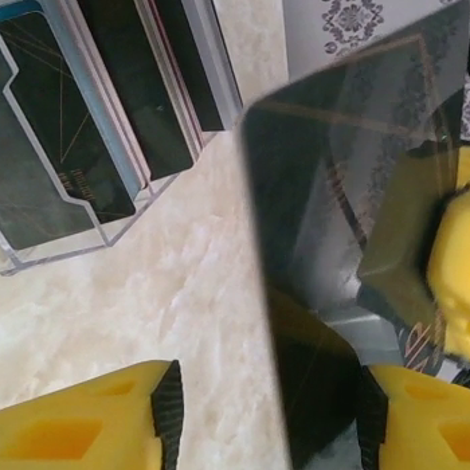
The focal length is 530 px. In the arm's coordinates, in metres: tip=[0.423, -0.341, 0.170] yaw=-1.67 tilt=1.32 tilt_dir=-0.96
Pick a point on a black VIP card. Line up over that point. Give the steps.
Black VIP card: at (109, 10)
Spot straight below the gripper: (270, 388)
Offset right in the picture: about 0.053 m, after correcting for the viewing angle (in raw pixels, the point is left of the landing spot)
Offset up in the picture: about 0.124 m
Picture right, in the arm's axes = (cos(yaw), sin(yaw)) = (cos(-1.67), sin(-1.67)) = (-0.099, -0.995)
Picture up, in the arm's axes = (-sin(yaw), cos(yaw)) = (0.995, -0.099)
Move = offset right * picture right + offset up * picture up = 0.053 * (-0.099, -0.995) + 0.124 * (0.995, -0.099) = (0.118, -0.065) m
Target = tip + move = (0.423, -0.341) + (0.118, -0.065) = (0.541, -0.406) m
Distance to move = sqrt(0.118^2 + (-0.065)^2) = 0.135 m
Lined up to begin with (within 0.02 m)? 0.135 >= 0.02, so no
